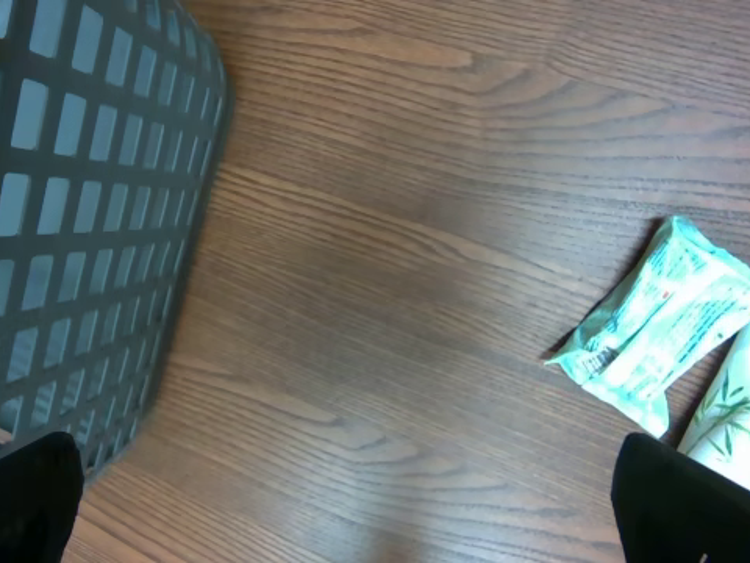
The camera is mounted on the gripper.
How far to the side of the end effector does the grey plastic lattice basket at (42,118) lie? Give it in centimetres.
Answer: Left: 11.6 cm
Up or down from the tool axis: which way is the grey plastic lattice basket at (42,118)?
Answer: Up
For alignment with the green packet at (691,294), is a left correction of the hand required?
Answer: No
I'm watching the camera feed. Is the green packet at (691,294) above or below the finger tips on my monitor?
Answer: Above
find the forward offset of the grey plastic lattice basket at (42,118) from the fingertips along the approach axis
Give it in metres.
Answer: Around 0.136 m
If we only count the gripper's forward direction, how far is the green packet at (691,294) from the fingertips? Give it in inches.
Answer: Around 7.9 in
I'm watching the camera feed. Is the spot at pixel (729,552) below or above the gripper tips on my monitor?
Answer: Below
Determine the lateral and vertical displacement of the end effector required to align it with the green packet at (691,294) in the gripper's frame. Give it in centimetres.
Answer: Right: 21.5 cm, then down: 6.8 cm
